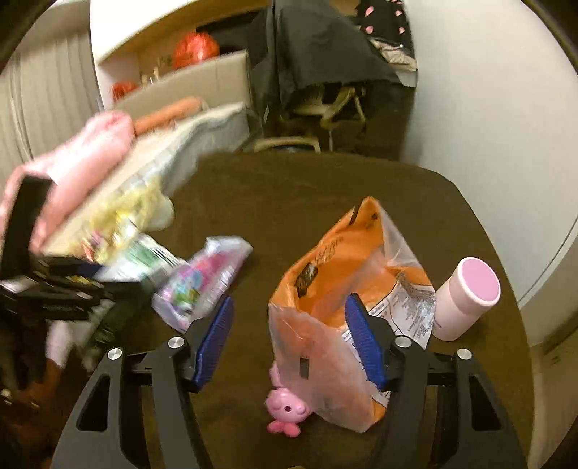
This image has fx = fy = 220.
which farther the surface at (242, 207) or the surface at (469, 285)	the surface at (242, 207)
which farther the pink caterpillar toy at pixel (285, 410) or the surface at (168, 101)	the surface at (168, 101)
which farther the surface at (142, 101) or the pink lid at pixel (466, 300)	the surface at (142, 101)
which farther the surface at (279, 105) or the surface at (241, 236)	the surface at (279, 105)
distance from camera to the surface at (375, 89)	29.4 in
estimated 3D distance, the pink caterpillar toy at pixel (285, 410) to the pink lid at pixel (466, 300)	5.8 in
